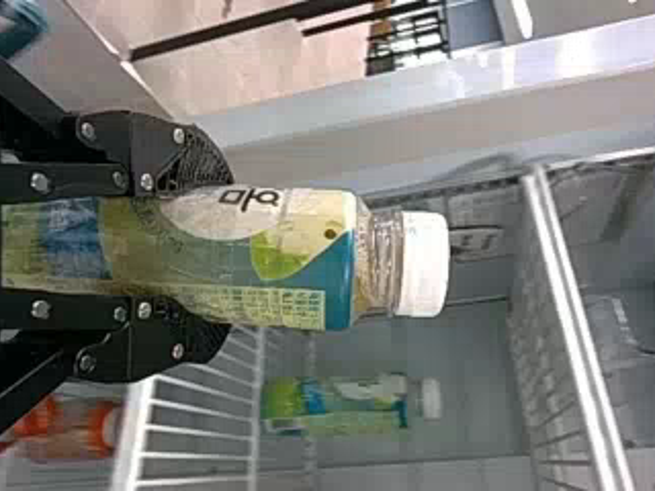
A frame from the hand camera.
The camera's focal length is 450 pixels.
Q1. From the camera's angle, does the bottle seen at (283,258) head right if it's pushed away from the white cap seen at (424,226)?
A. no
B. yes
A1. A

Q2. Two claims: the white cap seen at (424,226) is to the left of the bottle seen at (283,258), or the white cap seen at (424,226) is to the right of the bottle seen at (283,258), from the camera's view. Which direction appears in the true claim: left or right?
A. right
B. left
A2. A

